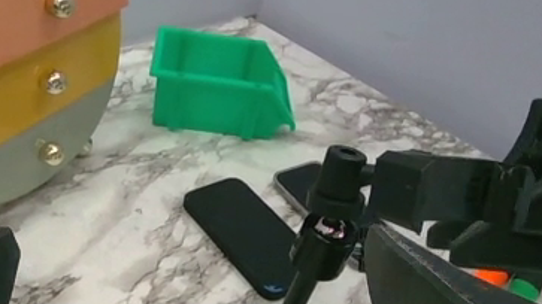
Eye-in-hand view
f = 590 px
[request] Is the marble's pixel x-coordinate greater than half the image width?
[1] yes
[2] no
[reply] 2
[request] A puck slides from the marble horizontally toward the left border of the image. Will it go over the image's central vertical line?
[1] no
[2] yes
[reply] 1
